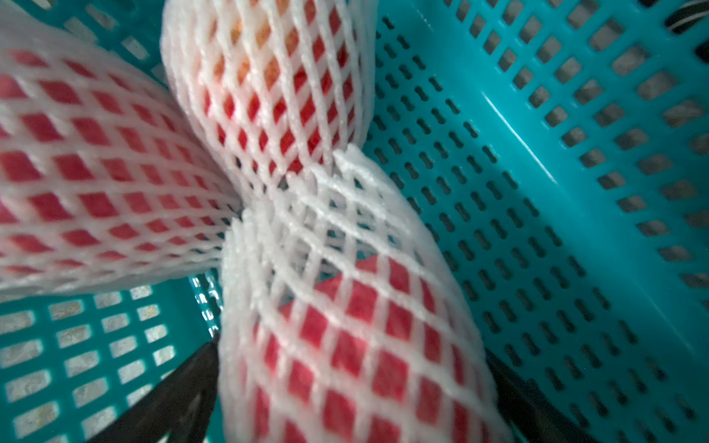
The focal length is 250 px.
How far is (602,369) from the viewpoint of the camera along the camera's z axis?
10.8 centimetres

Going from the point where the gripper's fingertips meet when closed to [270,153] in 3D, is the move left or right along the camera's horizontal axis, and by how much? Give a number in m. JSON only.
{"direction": "left", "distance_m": 0.028}

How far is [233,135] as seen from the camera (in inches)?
3.66

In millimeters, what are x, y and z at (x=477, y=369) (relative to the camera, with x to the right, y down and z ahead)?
(37, 40, 69)

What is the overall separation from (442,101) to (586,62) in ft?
0.18

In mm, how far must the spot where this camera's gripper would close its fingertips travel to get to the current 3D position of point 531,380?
87

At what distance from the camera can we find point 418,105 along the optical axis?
0.443 feet

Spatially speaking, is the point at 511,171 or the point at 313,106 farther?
the point at 511,171

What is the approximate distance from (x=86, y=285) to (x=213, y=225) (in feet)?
0.15

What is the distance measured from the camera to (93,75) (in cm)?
8.3

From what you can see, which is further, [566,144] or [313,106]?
[566,144]

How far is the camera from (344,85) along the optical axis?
0.297 ft

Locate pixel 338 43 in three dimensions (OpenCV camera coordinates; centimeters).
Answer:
(-0.2, -5.4, 8.3)

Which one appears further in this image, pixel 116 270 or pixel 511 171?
pixel 511 171

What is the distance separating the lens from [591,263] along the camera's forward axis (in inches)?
4.46

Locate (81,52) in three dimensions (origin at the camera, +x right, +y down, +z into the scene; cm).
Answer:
(-9.0, -5.3, 8.5)

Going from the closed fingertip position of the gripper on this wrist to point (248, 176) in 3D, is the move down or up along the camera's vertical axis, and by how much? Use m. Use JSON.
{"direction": "up", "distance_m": 0.066}

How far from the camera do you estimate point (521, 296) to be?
11.8cm

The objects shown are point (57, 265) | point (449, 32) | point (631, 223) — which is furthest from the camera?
point (449, 32)

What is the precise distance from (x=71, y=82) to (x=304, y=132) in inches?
2.88

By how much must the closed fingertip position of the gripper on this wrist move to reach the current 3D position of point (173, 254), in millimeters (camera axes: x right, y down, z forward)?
(-72, -36, 9)

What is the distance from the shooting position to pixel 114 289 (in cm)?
10.8

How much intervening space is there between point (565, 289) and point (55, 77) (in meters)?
0.21

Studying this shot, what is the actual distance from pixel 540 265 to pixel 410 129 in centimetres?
8.9

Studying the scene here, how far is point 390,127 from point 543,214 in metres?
0.09

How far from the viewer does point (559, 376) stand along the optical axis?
0.11 meters

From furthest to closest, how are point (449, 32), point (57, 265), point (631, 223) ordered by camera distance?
point (449, 32) → point (631, 223) → point (57, 265)
